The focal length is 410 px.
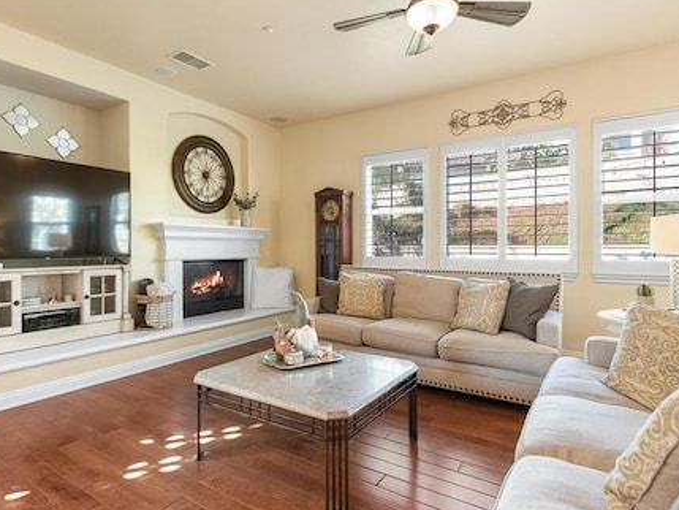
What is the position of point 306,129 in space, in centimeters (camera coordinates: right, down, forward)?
(-48, -172, 553)

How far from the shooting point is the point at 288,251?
5.73 meters

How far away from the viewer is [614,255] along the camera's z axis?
3.84m

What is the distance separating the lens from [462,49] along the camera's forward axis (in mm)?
3521

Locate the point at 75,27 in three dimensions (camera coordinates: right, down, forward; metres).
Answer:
(-2.08, -1.78, 3.02)

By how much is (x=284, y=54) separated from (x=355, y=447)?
10.3 ft

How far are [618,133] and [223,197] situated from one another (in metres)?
4.15

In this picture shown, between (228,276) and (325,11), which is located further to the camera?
(228,276)

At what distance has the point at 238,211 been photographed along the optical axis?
17.3ft

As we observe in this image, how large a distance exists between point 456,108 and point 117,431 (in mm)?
4240

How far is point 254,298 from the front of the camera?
528cm

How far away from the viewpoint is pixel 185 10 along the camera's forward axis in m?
2.83

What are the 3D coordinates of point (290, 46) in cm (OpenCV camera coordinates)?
(-43, -175, 338)

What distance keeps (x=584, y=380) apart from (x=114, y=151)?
4.35m

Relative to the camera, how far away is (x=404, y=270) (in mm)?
4313

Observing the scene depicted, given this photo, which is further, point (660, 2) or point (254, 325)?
point (254, 325)

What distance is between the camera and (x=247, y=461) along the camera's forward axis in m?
2.16

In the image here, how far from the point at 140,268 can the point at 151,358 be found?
3.02 feet

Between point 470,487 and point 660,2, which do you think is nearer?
point 470,487

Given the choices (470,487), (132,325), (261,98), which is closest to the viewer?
(470,487)

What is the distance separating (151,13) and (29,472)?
299 cm

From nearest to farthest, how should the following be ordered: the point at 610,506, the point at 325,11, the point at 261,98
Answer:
the point at 610,506 < the point at 325,11 < the point at 261,98

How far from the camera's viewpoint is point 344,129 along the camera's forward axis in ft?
17.1
